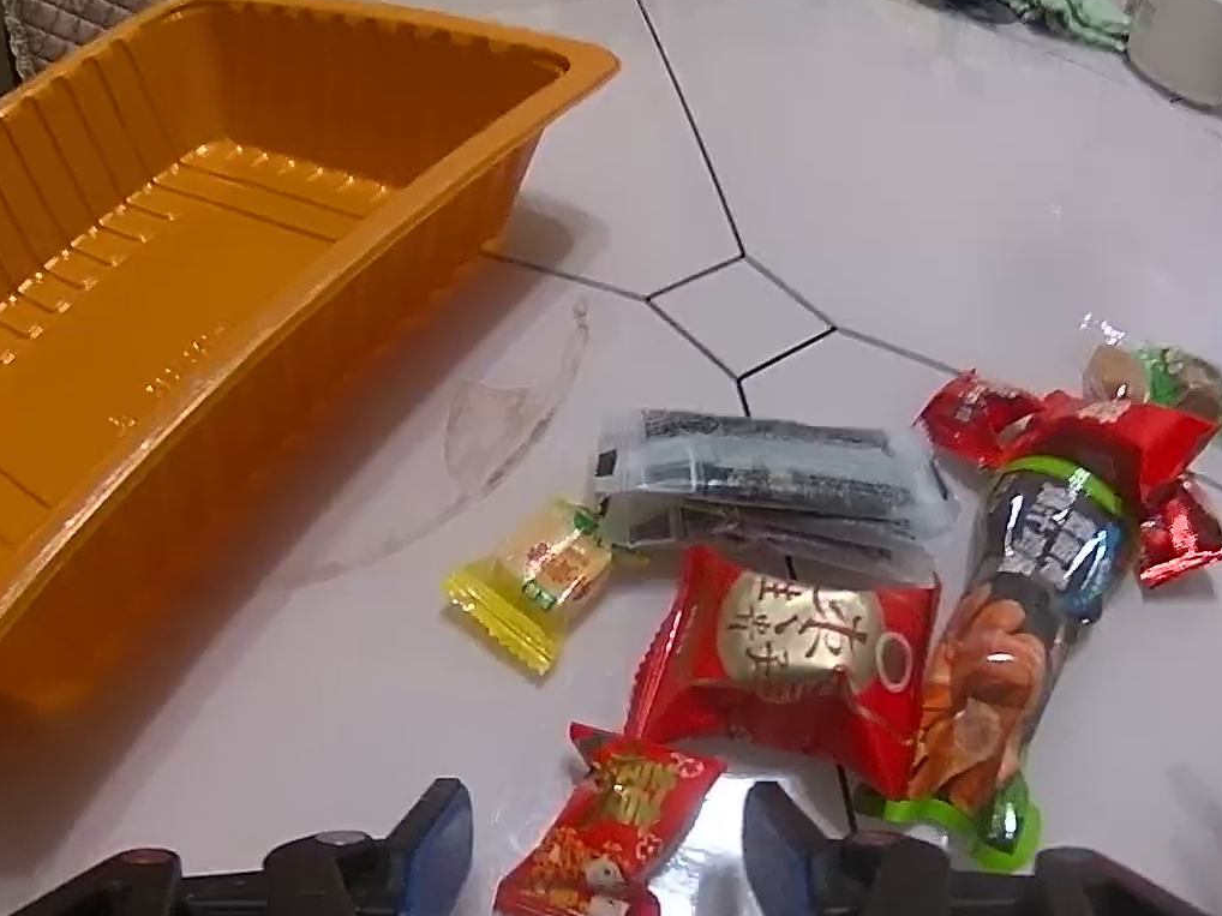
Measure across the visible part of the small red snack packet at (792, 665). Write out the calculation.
Physical size ≈ 6.0 cm
Edges: (655, 638), (919, 690)
Apparent size = √((919 − 655)² + (690 − 638)²) = 269 px
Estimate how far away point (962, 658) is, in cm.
19.2
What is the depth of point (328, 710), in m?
0.203
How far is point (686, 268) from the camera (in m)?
0.294
